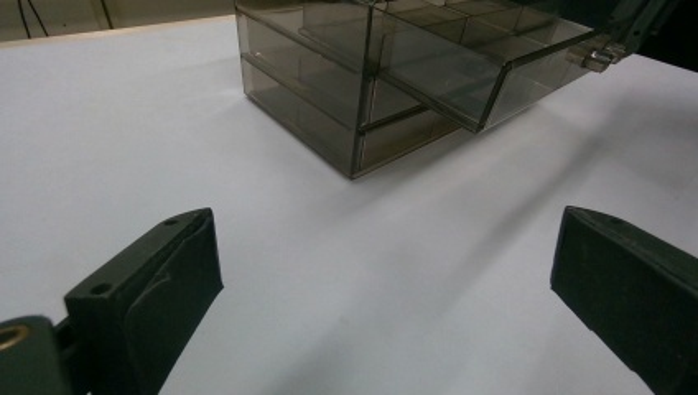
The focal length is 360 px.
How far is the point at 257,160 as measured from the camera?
0.23 m

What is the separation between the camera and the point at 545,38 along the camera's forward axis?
0.30 m

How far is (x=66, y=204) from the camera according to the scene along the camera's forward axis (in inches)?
7.45

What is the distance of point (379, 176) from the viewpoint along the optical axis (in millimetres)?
234

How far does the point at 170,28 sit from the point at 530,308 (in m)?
0.42

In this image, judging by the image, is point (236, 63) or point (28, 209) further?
point (236, 63)

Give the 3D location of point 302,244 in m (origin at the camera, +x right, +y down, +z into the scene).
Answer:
(-0.024, 0.025, 0.187)

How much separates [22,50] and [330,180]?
0.31 m

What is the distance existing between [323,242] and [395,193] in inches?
2.42

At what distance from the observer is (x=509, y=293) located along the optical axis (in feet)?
0.58

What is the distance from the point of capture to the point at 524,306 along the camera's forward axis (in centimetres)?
17.2

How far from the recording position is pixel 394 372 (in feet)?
0.47

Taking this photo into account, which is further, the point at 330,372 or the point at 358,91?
the point at 358,91

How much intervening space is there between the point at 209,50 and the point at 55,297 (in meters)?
0.28

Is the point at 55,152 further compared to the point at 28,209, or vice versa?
the point at 55,152

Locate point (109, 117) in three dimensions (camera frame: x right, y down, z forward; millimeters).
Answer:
(-169, -56, 251)

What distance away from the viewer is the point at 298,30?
0.688 ft
